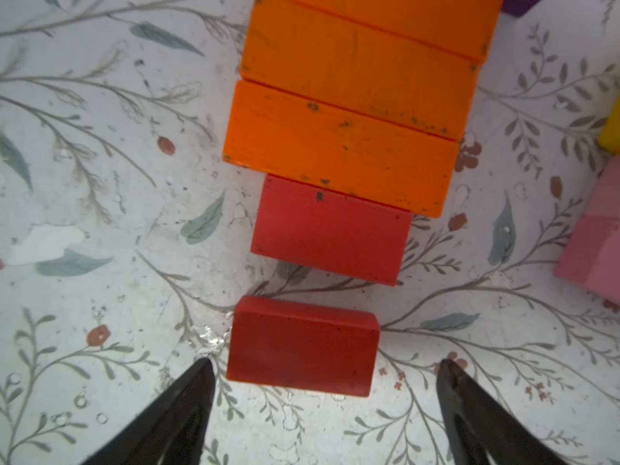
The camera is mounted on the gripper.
Does point column 210, row 371 appear deeper in the image than point column 443, row 282? Return a boolean.
Answer: False
Report the point-to-point distance between point column 497, row 275 and point column 532, row 130. Reply in plain English.
Answer: roughly 6.4 centimetres
How far away does point column 532, row 130 sit from the point where this was shot? Reply in plain English.
Answer: I'd say 11.2 centimetres.
I'd like the distance from the camera to the loose red block near column 303, row 346. Reply in plain English.
Answer: The loose red block near column 303, row 346 sits about 10.8 centimetres away.
In this picture, how far from the camera is the worktop near column 78, row 202? Reply in plain English.
Answer: Estimated at 11.7 centimetres.
